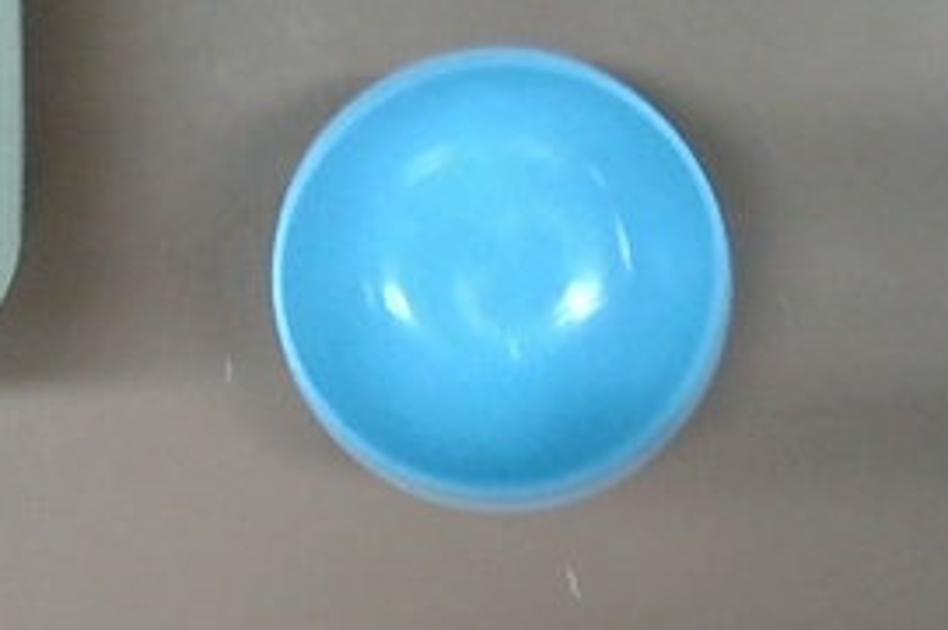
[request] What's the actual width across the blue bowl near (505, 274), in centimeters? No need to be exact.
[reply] My estimate is 14 centimeters.
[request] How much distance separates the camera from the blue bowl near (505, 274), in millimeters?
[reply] 435 millimeters.
